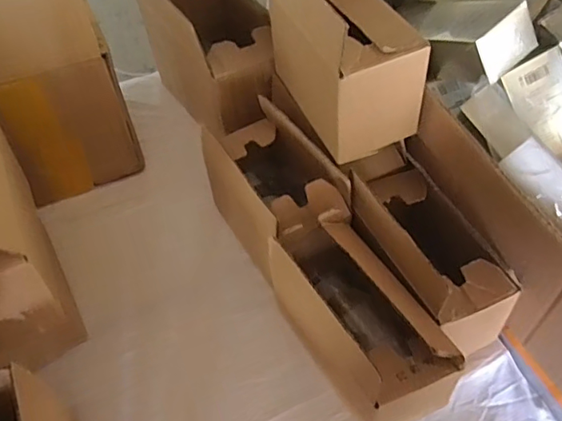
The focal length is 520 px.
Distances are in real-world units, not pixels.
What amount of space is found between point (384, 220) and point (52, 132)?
0.43 metres

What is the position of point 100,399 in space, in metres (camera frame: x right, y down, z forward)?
(-0.188, 0.197, 0.561)

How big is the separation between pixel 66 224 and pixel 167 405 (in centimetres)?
29.1

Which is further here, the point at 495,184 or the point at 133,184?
the point at 133,184

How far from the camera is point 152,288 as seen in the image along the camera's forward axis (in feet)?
2.13

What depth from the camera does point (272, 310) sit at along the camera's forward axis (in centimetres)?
61.4

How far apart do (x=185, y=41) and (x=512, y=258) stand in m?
0.45

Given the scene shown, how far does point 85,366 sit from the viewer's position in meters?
0.58

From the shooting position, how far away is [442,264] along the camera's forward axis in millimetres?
561

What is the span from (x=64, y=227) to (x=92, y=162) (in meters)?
0.09

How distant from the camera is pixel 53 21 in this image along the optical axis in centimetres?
57.3

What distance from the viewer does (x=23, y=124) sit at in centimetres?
63.1

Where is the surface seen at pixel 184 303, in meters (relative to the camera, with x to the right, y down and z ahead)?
(-0.115, 0.110, 0.635)

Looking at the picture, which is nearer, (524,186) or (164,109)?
(524,186)

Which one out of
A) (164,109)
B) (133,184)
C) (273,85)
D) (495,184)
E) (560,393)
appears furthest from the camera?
(164,109)

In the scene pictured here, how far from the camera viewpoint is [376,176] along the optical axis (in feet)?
1.92

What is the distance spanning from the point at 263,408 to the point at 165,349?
132 millimetres

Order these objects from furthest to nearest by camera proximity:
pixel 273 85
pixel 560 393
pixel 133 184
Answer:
pixel 133 184
pixel 273 85
pixel 560 393

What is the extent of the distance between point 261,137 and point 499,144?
266mm

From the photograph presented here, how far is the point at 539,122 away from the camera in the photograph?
54.6cm

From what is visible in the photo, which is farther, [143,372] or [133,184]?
[133,184]

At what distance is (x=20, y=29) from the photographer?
565mm

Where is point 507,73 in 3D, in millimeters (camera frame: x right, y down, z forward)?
(241, -147, 537)
